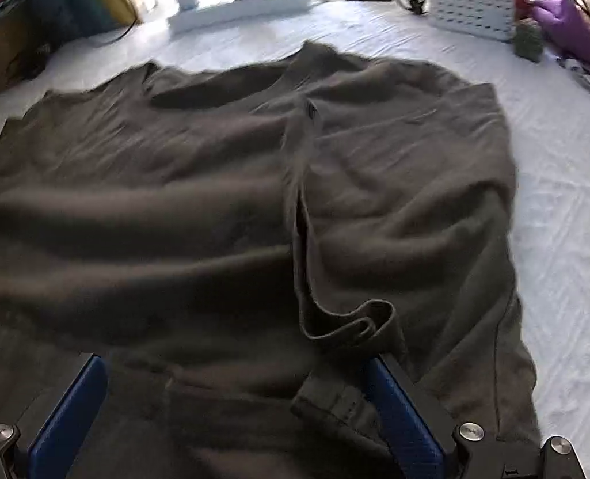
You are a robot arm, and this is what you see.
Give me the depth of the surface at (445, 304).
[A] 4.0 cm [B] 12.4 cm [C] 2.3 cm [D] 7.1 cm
B
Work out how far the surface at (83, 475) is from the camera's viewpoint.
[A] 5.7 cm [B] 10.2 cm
B
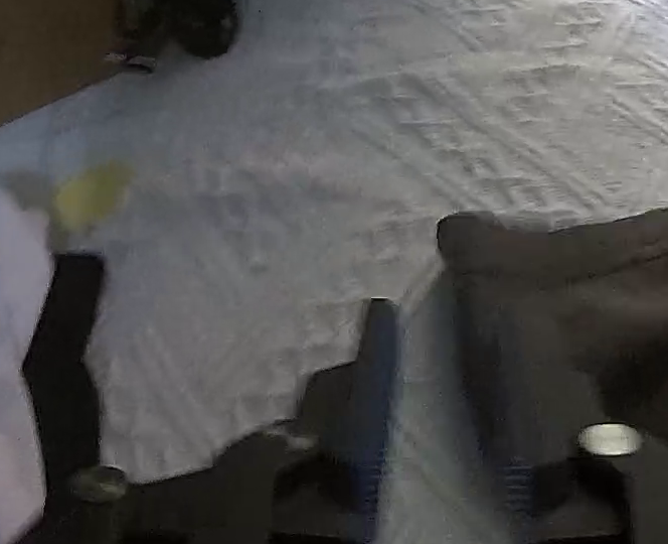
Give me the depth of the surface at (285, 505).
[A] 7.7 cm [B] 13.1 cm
A
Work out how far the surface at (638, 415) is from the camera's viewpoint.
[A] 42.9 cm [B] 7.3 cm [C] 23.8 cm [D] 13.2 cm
D
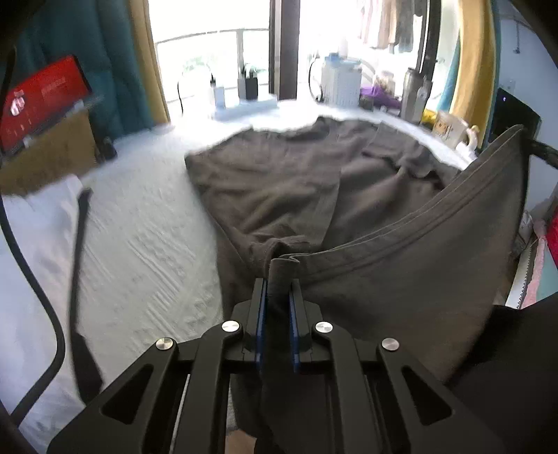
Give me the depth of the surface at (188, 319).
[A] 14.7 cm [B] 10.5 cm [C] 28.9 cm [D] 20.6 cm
A
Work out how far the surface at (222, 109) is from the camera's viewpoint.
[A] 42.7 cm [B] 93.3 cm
A
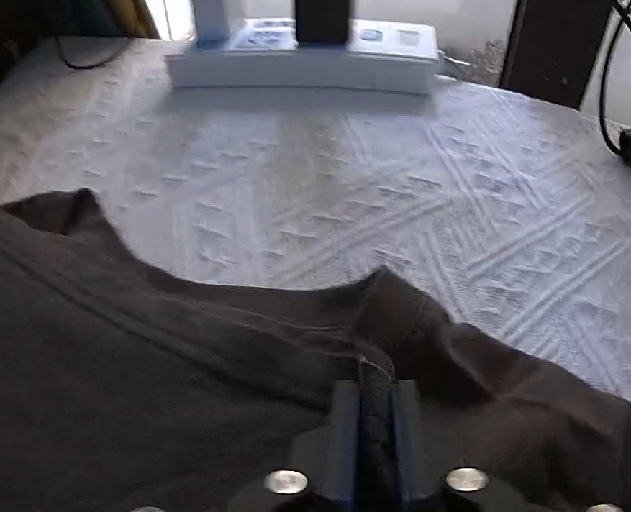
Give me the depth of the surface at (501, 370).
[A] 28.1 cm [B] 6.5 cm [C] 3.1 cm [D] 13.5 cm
D
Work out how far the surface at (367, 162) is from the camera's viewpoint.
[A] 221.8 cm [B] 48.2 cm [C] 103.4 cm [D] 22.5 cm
D
